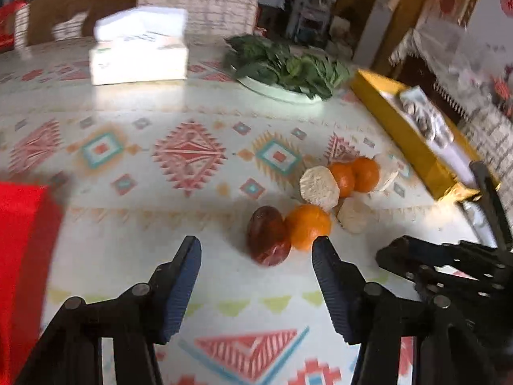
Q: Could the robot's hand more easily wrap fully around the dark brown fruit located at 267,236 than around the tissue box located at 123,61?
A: Yes.
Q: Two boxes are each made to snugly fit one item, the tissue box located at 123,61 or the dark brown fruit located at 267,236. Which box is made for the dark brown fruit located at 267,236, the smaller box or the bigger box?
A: The smaller box.
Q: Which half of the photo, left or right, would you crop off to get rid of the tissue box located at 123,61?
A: Left.
